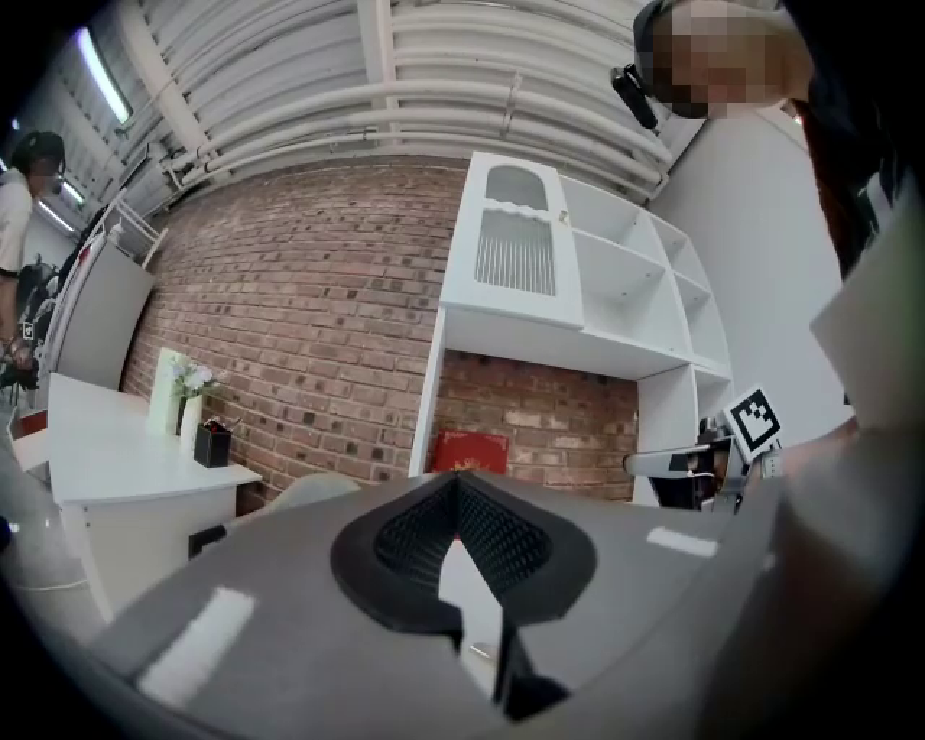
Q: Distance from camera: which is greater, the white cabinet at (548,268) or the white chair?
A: As for the white cabinet at (548,268) and the white chair, the farther away is the white chair.
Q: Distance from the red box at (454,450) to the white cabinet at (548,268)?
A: A straight line from the white cabinet at (548,268) to the red box at (454,450) would be 48.4 centimetres long.
